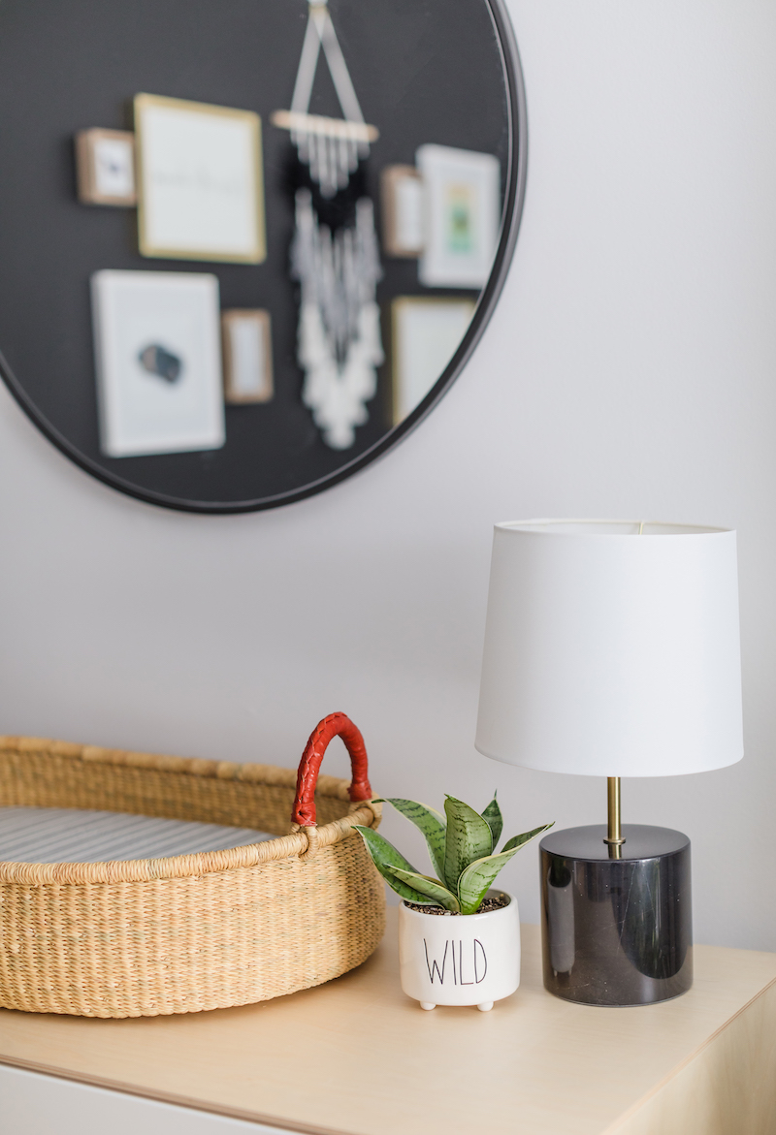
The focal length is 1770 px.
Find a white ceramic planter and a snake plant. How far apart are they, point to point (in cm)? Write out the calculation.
White ceramic planter: at (460, 956), depth ≈ 154.3 cm
Snake plant: at (446, 853), depth ≈ 158.9 cm
Gap across the image ≈ 8.3 cm
Depth gap = 158.9 - 154.3 = 4.6 cm
Straight-line distance = √(gap across the image² + depth gap²) = √(8.3² + 4.6²) = 9.5 cm
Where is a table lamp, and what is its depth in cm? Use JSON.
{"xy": [611, 714], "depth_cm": 147.2}
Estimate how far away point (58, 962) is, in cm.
157.3
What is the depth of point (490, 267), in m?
1.779
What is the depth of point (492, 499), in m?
1.818
